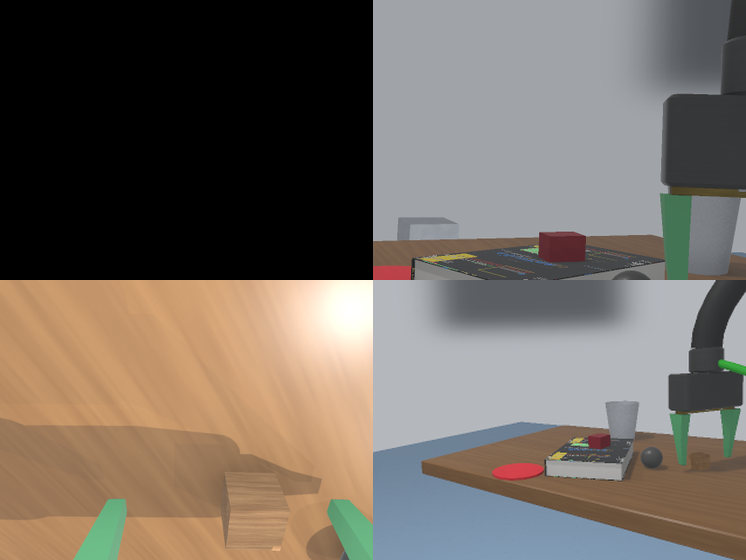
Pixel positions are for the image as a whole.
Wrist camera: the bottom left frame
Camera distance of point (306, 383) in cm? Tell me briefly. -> Point (306, 383) appears at a camera distance of 12.6 cm.
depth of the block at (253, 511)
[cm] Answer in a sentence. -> The camera is separated from the block at (253, 511) by 12.7 cm.
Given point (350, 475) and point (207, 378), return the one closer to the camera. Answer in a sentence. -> Point (350, 475) and point (207, 378) differ in depth, and the closer of them is point (207, 378).
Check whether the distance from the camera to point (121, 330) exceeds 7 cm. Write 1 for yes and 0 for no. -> 1
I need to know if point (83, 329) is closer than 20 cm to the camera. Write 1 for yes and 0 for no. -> 1
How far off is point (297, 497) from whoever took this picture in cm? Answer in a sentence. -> From the viewpoint of this photo, point (297, 497) is 15.7 cm away.
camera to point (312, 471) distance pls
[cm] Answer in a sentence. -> As far as I can tell, point (312, 471) is 14.8 cm from the camera.
